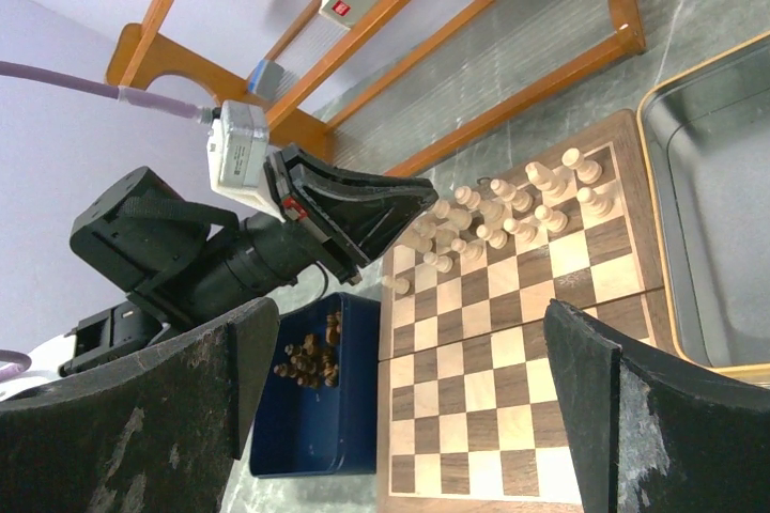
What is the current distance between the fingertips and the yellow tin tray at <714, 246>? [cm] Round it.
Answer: approx. 24 cm
